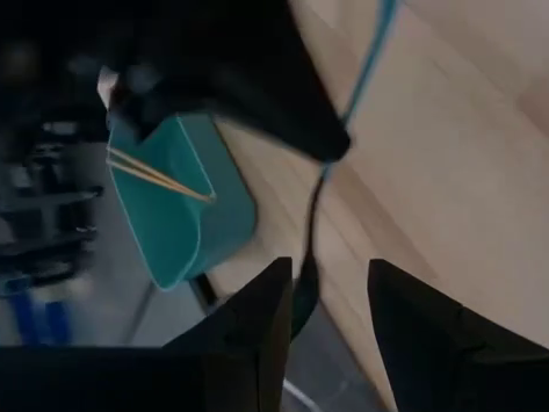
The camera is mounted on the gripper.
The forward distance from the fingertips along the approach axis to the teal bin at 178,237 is 0.323 m.
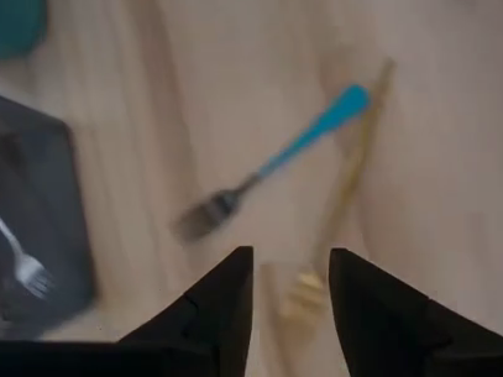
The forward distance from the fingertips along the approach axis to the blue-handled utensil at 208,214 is 0.193 m.
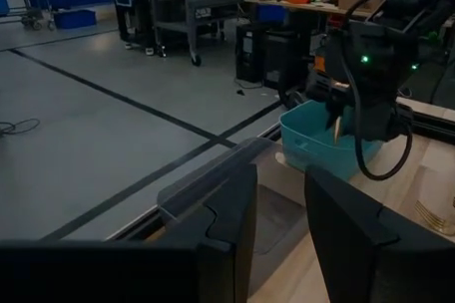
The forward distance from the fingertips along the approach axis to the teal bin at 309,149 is 0.359 m.
